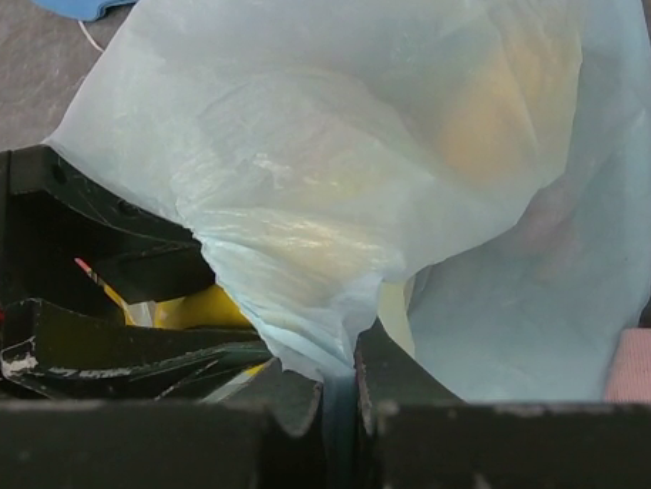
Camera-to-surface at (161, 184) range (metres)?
0.162
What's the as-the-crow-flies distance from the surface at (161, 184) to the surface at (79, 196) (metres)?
0.057
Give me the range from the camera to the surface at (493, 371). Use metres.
0.284
